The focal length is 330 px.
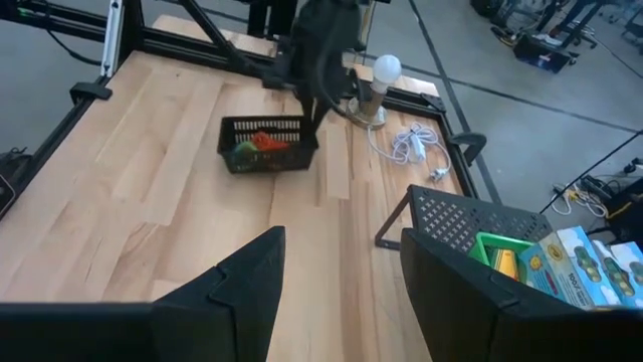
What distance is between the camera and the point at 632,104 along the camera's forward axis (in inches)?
146.35

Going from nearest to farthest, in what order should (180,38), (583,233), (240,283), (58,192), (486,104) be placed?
(240,283) → (583,233) → (58,192) → (180,38) → (486,104)

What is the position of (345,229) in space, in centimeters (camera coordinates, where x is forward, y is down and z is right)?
(53.2, 7.6, 4.2)

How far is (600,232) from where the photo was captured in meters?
2.07

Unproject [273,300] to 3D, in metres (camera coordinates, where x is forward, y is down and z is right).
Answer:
(0.087, 0.031, -0.012)

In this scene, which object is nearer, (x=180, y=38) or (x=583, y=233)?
(x=583, y=233)

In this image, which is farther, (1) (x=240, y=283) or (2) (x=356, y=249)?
(2) (x=356, y=249)

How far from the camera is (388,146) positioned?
27.57 inches

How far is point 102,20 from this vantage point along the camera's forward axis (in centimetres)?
68.7

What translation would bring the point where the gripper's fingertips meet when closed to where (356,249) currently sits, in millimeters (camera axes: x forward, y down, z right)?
(404, 87, 48)

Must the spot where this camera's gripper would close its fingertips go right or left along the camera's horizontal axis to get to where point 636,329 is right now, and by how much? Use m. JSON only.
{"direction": "right", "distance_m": 0.025}

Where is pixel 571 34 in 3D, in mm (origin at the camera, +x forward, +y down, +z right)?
(3784, -1742, 2960)

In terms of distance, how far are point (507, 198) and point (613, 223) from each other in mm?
711

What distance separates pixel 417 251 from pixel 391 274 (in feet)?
1.43

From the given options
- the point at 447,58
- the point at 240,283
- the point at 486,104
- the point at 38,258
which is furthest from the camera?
the point at 447,58

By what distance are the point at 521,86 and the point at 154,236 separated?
12.228 ft

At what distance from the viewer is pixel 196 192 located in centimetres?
50.4

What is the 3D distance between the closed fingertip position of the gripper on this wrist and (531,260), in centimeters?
29.7

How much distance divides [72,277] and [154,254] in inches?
3.52

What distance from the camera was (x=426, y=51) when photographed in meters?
3.18

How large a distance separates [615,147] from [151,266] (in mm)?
3847

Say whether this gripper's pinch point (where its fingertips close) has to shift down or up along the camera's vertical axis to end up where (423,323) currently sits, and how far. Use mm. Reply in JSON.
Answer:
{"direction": "down", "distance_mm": 20}

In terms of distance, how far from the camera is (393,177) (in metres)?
0.64

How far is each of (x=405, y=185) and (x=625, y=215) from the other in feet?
7.28

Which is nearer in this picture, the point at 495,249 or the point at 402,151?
the point at 495,249

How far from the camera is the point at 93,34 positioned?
67.4cm

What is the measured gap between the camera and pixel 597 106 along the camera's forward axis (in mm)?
3423
